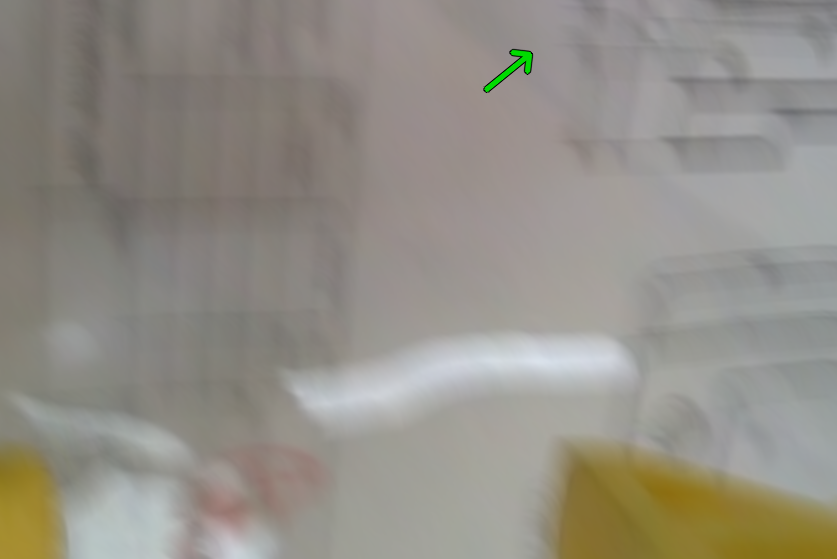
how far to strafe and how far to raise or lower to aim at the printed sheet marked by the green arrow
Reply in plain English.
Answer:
Needs 3.0 cm right and 2.9 cm up to point at the printed sheet marked by the green arrow.
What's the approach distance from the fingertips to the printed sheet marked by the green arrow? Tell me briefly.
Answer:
4.9 cm ahead.
